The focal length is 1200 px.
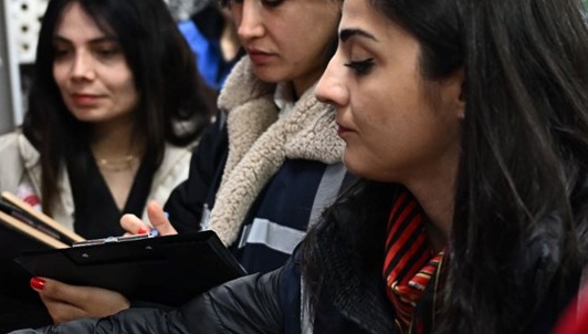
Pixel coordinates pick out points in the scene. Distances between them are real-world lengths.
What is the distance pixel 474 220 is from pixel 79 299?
775mm

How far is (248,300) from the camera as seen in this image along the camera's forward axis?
1.65 meters

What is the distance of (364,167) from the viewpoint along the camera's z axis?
1.49 metres

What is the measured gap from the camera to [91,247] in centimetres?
174

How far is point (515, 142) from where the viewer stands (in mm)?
1357

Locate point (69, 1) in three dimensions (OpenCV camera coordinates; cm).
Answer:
(-54, -40, 294)

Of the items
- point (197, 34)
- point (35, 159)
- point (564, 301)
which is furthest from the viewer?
point (197, 34)

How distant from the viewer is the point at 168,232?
2036 millimetres

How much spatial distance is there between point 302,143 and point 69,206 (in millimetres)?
977

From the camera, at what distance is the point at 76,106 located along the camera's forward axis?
287 cm

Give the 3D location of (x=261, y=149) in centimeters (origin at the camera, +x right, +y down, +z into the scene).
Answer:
(-6, -3, 211)

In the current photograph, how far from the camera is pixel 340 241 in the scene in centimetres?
151

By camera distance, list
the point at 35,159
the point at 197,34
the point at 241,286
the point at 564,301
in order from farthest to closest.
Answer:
1. the point at 197,34
2. the point at 35,159
3. the point at 241,286
4. the point at 564,301

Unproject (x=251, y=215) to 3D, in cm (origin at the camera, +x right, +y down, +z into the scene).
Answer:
(-7, 9, 213)

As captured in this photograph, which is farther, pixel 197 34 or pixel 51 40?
pixel 197 34

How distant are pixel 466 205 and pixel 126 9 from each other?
1.71m

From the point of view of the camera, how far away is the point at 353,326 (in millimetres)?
1444

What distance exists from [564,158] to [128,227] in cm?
84

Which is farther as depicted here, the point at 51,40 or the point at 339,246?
the point at 51,40

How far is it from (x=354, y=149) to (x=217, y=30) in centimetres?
337

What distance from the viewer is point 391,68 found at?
1.48m

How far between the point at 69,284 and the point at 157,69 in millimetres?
1090

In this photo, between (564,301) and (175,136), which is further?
(175,136)
